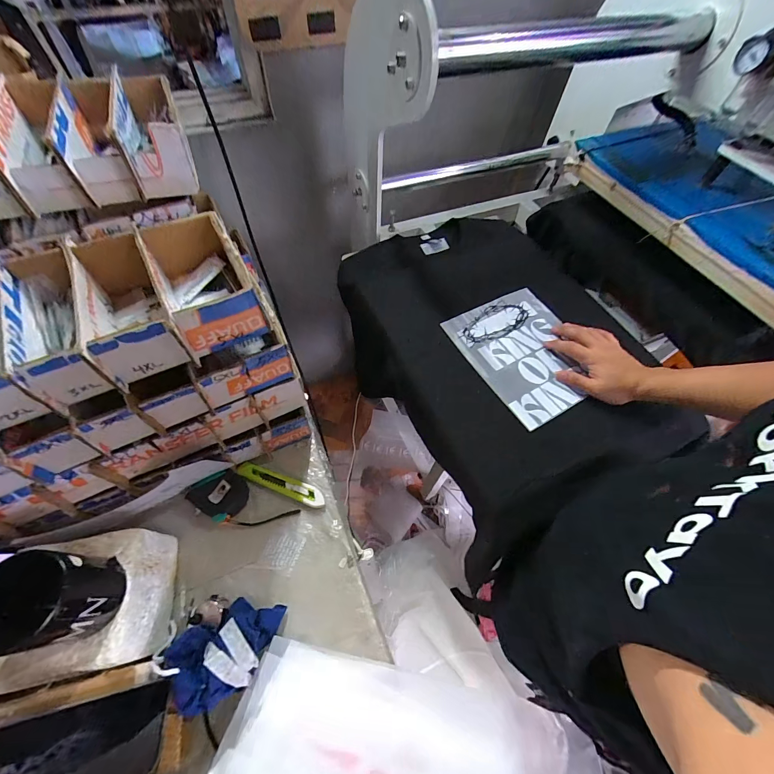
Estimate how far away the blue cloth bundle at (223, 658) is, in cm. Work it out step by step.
Edge pixels: (171, 689), (287, 608)
Physical size parallel to the image plane ~ 18.2 cm
Size in the image = sqrt((287 - 171)**2 + (689 - 608)**2) = 141 px
Focal length ~ 330 px
Distance from the camera = focal length * physical size / size in the image = 330 * 18.2 / 141 = 42.6 cm
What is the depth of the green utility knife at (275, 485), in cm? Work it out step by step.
Edge pixels: (239, 465), (325, 503)
Physical size parallel to the image plane ~ 16.1 cm
Size in the image = sqrt((325 - 239)**2 + (503 - 465)**2) = 94 px
Distance from the camera = focal length * physical size / size in the image = 330 * 16.1 / 94 = 56.5 cm
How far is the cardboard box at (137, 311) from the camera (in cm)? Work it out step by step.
Edge pixels: (88, 241), (148, 377)
Physical size parallel to the image plane ~ 17.4 cm
Size in the image = sqrt((148 - 88)**2 + (377 - 241)**2) = 149 px
Distance from the camera = focal length * physical size / size in the image = 330 * 17.4 / 149 = 38.5 cm
